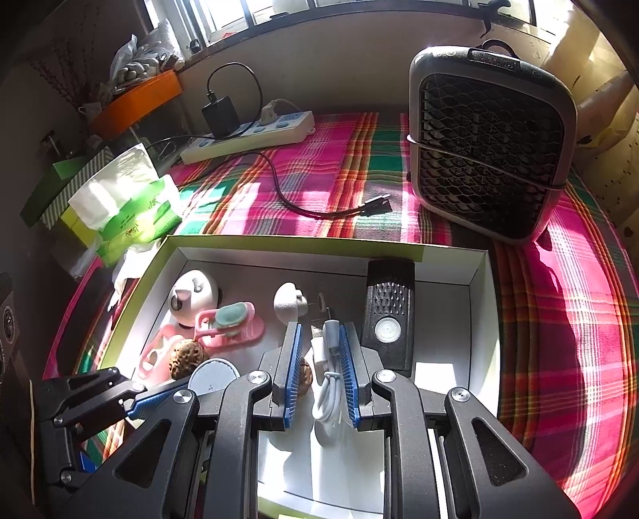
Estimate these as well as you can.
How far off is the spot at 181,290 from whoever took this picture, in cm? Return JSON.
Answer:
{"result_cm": 16.1}
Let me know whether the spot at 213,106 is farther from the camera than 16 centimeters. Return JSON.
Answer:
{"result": true}
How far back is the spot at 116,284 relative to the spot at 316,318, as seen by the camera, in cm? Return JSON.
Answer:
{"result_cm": 5.4}
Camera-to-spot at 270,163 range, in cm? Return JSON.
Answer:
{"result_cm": 27.8}
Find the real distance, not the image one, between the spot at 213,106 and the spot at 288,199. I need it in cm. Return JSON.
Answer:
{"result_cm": 25.7}
